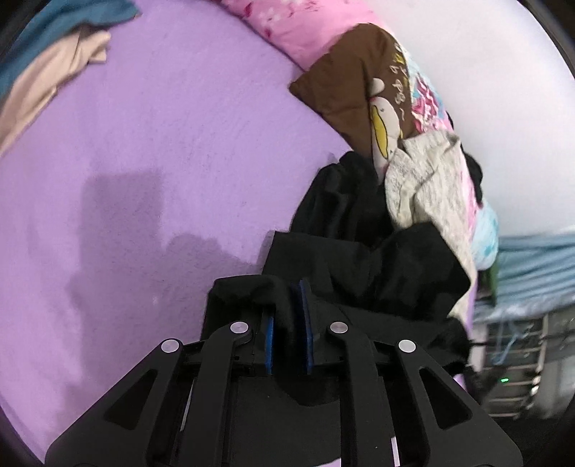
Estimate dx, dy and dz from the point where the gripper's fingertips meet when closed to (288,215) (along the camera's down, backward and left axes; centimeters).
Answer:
(-5.7, -14.0, -0.4)

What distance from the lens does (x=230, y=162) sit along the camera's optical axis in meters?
0.236

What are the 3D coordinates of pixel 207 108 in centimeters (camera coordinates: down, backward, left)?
(-15.2, -22.7, 9.4)

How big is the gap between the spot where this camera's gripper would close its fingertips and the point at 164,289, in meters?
0.120

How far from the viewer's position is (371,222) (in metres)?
0.299

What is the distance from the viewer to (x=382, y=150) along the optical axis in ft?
1.226

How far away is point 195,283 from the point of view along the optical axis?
0.195m

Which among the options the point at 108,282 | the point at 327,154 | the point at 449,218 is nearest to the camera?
the point at 108,282

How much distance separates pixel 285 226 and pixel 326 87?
241mm

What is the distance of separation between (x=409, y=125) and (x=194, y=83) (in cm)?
42.4

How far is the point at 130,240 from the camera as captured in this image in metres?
0.167

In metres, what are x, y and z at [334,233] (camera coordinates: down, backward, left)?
(-0.001, -0.277, -0.062)

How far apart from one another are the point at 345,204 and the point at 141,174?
0.814ft

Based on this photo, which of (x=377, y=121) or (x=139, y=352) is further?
(x=377, y=121)

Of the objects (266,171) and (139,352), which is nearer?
(139,352)

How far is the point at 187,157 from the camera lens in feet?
0.685

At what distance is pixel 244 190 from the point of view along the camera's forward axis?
24.2cm

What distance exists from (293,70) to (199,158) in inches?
10.55

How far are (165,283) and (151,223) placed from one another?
0.057 meters

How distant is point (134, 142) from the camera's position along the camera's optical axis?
0.177m

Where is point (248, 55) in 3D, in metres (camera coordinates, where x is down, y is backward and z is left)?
(-0.296, -0.277, 0.061)

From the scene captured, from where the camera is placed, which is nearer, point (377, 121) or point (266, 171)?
point (266, 171)

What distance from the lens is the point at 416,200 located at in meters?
0.378

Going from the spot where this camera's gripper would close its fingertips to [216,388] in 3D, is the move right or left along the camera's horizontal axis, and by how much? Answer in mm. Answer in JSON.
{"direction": "left", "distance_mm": 19}

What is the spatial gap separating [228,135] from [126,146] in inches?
4.71

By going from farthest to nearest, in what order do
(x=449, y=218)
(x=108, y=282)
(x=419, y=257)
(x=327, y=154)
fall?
(x=449, y=218) → (x=327, y=154) → (x=419, y=257) → (x=108, y=282)

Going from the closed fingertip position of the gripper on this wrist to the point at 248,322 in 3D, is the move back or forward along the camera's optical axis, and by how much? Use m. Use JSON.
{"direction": "back", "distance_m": 0.045}
